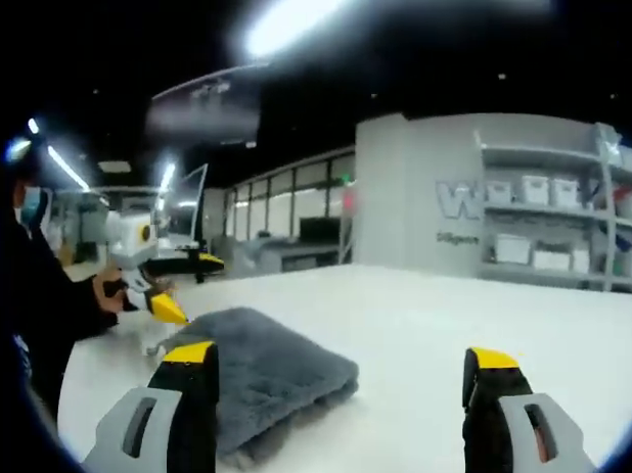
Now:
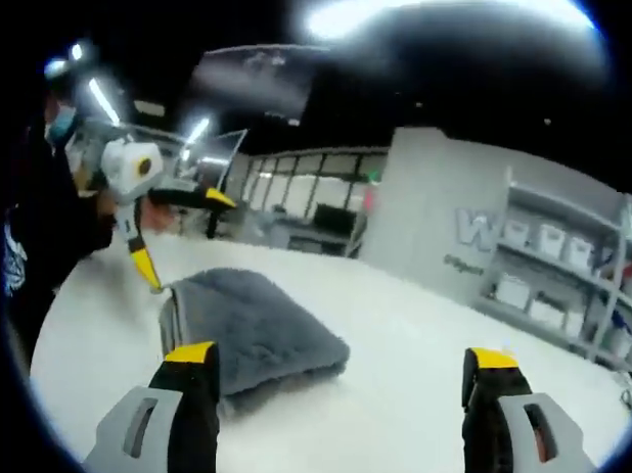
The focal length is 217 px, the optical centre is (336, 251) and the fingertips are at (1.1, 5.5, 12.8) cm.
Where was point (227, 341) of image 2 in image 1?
[227, 391]
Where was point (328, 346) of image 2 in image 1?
[333, 370]
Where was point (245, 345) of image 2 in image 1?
[245, 392]
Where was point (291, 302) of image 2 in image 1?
[288, 332]
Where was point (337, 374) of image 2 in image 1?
[352, 392]
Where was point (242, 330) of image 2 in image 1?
[241, 376]
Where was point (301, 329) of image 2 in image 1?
[301, 359]
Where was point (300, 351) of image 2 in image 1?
[302, 385]
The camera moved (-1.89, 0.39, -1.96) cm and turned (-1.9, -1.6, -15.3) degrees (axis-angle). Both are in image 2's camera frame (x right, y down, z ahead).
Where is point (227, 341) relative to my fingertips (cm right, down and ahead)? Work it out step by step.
Match in image 1: (227, 391)
Lens distortion: too large to triangulate
Depth by eye ≈ 15.2 cm
Right of the camera ≈ -9.0 cm
Down from the camera ≈ 7.4 cm
Offset = (right, down, depth) - fingertips = (-9.0, 7.4, 15.2) - (1.1, 5.5, 12.8) = (-10.1, 1.9, 2.4) cm
Is that point where the fingertips would close? no
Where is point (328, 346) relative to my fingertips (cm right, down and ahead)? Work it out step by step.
Match in image 1: (333, 370)
Lens distortion: too large to triangulate
Depth by eye ≈ 19.7 cm
Right of the camera ≈ -0.7 cm
Down from the camera ≈ 9.3 cm
Offset = (right, down, depth) - fingertips = (-0.7, 9.3, 19.7) - (1.1, 5.5, 12.8) = (-1.8, 3.8, 6.9) cm
Is that point where the fingertips would close? no
